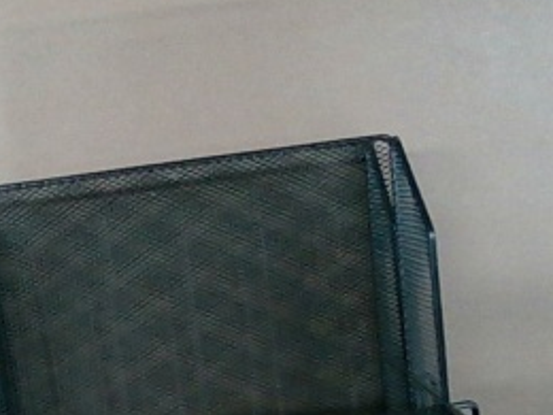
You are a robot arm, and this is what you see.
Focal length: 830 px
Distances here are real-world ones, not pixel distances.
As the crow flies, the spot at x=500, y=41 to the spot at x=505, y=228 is 11.2 cm.
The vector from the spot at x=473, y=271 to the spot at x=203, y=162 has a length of 18.3 cm.
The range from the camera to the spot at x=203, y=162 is 51.0 cm.
